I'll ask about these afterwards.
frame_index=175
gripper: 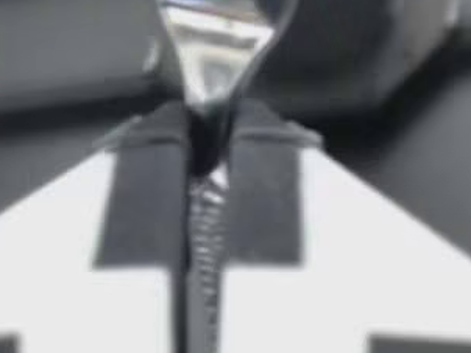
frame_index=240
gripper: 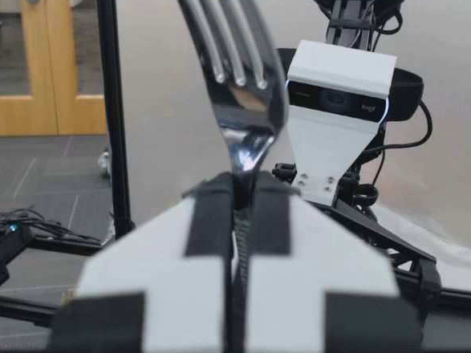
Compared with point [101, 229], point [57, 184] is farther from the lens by 500 millimeters.
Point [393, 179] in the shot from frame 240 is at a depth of 921 millimeters.
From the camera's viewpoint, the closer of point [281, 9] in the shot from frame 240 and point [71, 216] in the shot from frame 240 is point [281, 9] in the shot from frame 240.
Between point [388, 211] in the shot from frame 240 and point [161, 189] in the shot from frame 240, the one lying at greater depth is point [388, 211] in the shot from frame 240.
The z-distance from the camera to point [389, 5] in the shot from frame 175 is 605 millimeters.
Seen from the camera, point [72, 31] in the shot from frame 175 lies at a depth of 717 millimeters.
